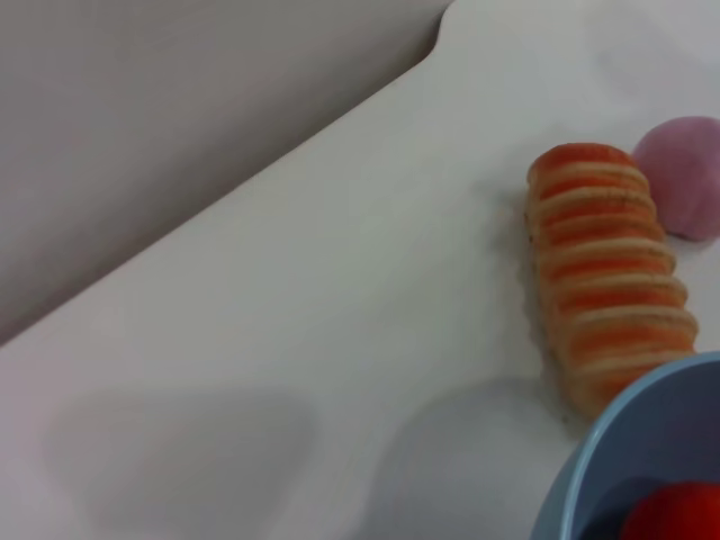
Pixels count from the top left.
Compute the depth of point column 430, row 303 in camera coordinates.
About 33.1 centimetres
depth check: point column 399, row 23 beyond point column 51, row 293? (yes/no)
Yes
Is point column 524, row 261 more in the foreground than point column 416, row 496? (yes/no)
No
